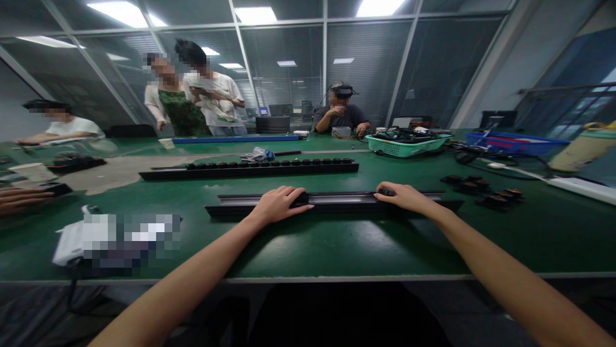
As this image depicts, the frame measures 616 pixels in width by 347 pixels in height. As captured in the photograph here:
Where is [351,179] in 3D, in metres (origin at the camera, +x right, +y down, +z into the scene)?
(0.168, 0.034, 0.590)

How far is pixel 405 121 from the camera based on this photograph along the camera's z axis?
4.077ft

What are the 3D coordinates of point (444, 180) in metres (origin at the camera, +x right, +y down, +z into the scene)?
(0.477, 0.032, 0.522)

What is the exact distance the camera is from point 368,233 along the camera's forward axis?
315 millimetres

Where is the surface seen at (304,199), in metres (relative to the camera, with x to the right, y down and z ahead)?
(-0.008, 0.085, 0.374)

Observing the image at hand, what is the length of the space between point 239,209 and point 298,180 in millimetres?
251

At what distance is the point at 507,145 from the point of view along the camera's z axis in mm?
771

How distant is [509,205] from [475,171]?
287 mm

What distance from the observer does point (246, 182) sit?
0.593 m

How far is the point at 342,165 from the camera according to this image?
65.1 cm

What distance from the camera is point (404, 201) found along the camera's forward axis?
308mm

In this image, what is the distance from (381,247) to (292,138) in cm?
118.7

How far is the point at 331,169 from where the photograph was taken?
0.655 meters

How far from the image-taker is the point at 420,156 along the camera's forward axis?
31.96 inches

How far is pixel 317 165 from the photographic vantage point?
647 mm

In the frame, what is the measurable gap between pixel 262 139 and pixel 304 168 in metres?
0.841
